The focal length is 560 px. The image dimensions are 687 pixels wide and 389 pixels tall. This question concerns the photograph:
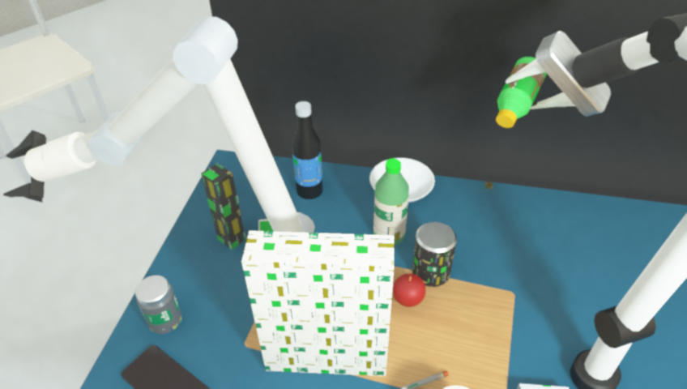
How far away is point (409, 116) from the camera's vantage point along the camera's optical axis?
1366mm

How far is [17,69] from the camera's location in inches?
87.11

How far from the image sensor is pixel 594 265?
1.103m

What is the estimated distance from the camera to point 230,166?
133.6cm

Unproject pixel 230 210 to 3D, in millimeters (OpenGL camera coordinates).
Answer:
(-219, -31, -1083)

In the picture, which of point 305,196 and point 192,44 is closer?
point 192,44

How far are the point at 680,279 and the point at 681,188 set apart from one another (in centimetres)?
78.3

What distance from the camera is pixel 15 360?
70.82 inches

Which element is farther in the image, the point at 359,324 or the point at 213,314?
the point at 213,314

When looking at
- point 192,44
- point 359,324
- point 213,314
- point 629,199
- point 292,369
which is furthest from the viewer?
point 629,199

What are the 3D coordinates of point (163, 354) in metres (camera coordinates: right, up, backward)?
(-0.312, -0.277, -0.966)

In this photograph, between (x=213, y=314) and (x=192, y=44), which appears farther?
(x=213, y=314)

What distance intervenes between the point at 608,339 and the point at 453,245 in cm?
29.3

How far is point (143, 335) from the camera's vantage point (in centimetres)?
100.5

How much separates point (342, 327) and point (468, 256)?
38.5 cm

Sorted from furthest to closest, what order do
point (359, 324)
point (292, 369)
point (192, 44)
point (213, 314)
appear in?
point (213, 314), point (292, 369), point (359, 324), point (192, 44)

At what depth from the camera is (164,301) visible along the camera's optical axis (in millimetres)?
956

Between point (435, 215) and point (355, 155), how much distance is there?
356 mm

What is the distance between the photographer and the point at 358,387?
926 mm

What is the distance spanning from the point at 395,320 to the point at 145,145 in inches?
75.74

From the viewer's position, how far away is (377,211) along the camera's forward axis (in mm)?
1102

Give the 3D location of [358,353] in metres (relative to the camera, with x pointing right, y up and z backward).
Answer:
(0.024, -0.255, -0.894)

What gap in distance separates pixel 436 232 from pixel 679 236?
432mm
